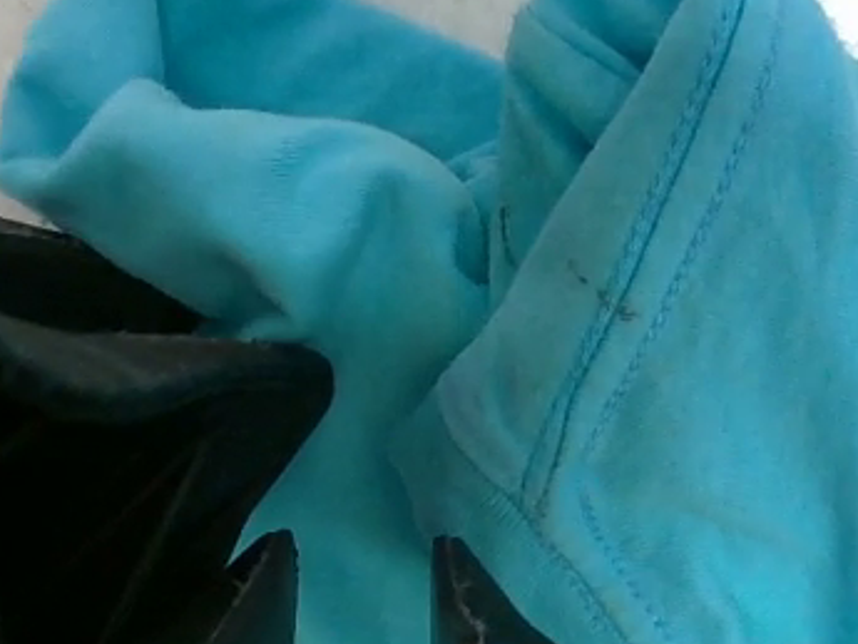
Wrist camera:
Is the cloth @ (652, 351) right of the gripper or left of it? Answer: Right.
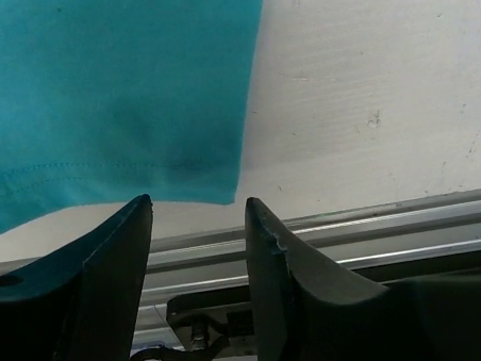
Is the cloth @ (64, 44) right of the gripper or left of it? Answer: Left.
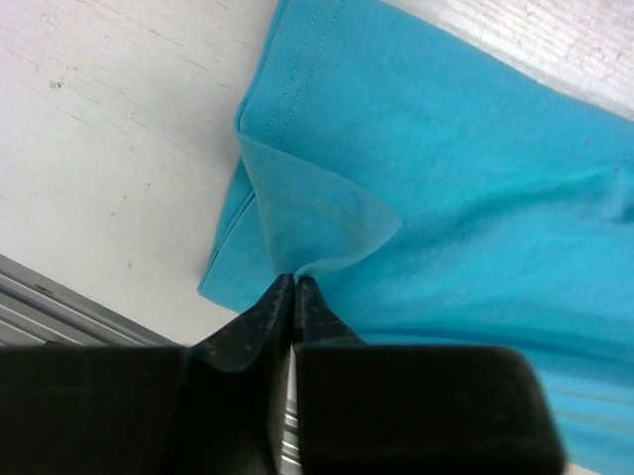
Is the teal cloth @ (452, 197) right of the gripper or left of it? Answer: Right.
